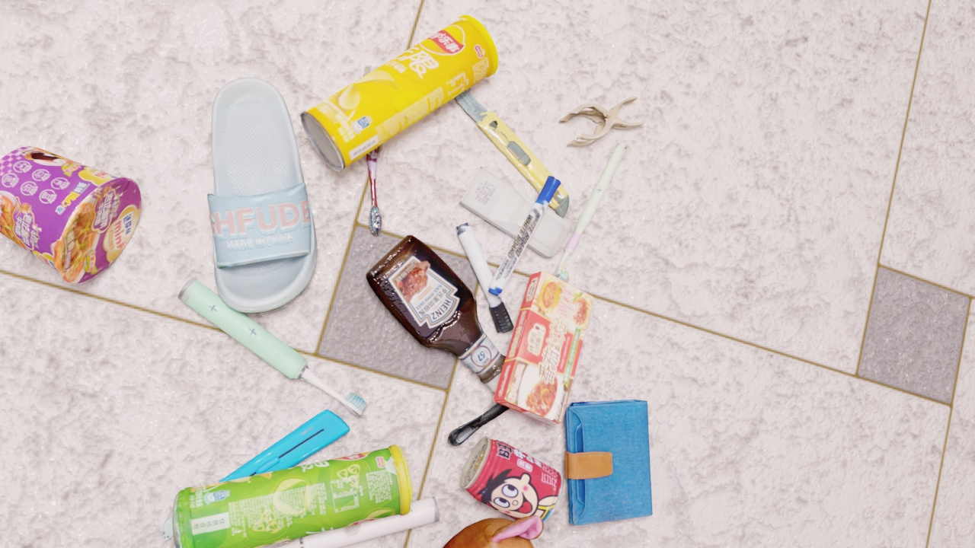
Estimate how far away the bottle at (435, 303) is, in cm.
75.5
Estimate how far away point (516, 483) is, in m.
0.712
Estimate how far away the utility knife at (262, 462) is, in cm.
71.3
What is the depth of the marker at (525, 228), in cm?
76.9
